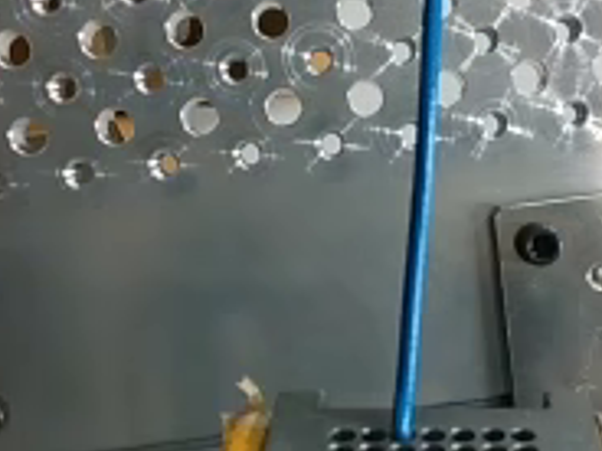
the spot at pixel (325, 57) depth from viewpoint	241 millimeters.
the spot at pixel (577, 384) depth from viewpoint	239 millimeters.
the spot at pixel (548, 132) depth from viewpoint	239 millimeters.
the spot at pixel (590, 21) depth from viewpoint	236 millimeters.
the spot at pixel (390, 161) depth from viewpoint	240 millimeters.
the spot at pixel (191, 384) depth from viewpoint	247 millimeters.
